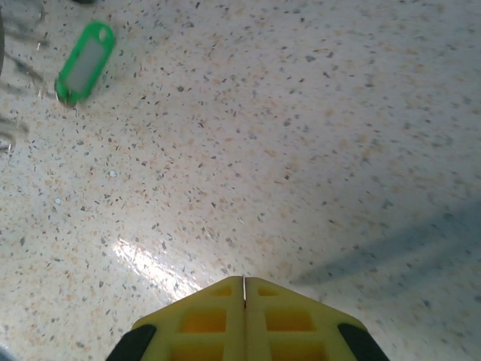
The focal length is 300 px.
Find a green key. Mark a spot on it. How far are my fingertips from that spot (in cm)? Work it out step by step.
Where the fingertips would meet: at (246, 292), depth ≈ 9.3 cm
Green key: at (79, 75), depth ≈ 17.1 cm
Ahead = object depth - fingertip depth = 17.1 - 9.3 = 7.8 cm
Right of the fingertips ≈ -9.7 cm
Down from the fingertips ≈ -9.8 cm
Total distance = √(ahead² + right² + down²) = √(7.8² + (-9.7)² + (-9.8)²) = 15.8 cm
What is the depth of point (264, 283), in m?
0.085
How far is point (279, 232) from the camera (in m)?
0.146
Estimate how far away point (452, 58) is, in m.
0.133
